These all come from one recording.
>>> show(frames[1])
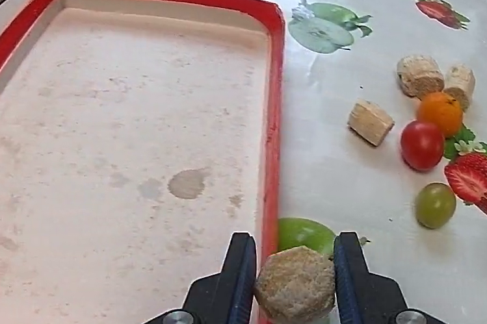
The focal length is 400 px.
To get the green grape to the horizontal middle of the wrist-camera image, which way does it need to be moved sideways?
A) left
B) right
A) left
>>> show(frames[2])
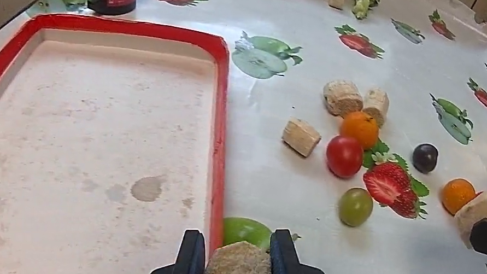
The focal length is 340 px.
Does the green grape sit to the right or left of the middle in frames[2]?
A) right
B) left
A) right
